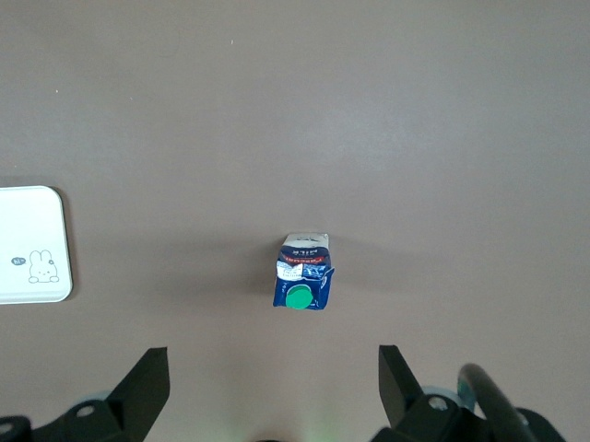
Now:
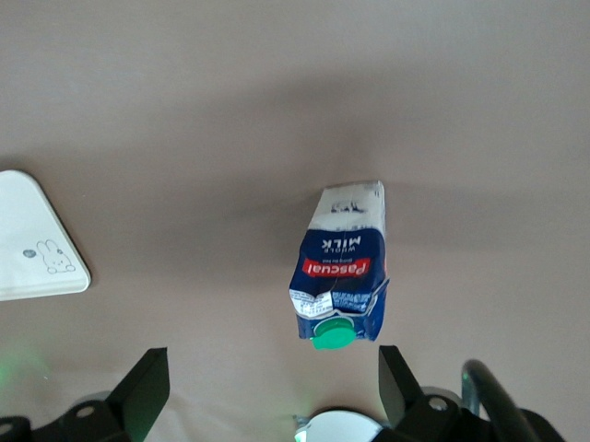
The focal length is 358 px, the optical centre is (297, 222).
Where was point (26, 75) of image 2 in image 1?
[92, 123]
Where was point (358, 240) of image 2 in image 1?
[315, 251]
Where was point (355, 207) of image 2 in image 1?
[312, 239]
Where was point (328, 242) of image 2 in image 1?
[297, 250]
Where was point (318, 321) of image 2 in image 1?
[291, 285]
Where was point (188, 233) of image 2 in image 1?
[177, 257]
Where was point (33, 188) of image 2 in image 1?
[55, 203]
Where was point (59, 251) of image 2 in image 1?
[50, 262]
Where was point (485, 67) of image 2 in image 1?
[391, 173]
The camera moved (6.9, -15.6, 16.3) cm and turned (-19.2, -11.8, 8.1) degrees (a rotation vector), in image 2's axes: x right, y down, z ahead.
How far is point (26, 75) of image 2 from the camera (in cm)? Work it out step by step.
Match in image 1: (92, 123)
Lens distortion: small
Corrected for the turn = (92, 123) rotated by (19.2, 11.8, -8.1) degrees = (139, 22)
Disparity in x = 139 − 26 = 113 px
Pixels from centre = 139 − 297 = -158 px
Depth = (focal length × move right − pixels from centre × move ahead) ÷ disparity = (358 × 6.9 − (-158) × 16.3) ÷ 113 = (2470.2 − (-2575.4)) ÷ 113 = 5045.6 ÷ 113 = 44.7 cm
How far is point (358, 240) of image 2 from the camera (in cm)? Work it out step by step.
Match in image 1: (315, 251)
Lens distortion: small
Corrected for the turn = (315, 251) rotated by (19.2, 11.8, -8.1) degrees = (388, 119)
Disparity in y = 119 − 240 = -121 px
Pixels from centre = 119 − 222 = -103 px
Depth = (focal length × move down − pixels from centre × move ahead) ÷ disparity = (358 × (-15.6) − (-103) × 16.3) ÷ (-121) = (-5584.8 − (-1678.9)) ÷ (-121) = -3905.9 ÷ (-121) = 32.3 cm
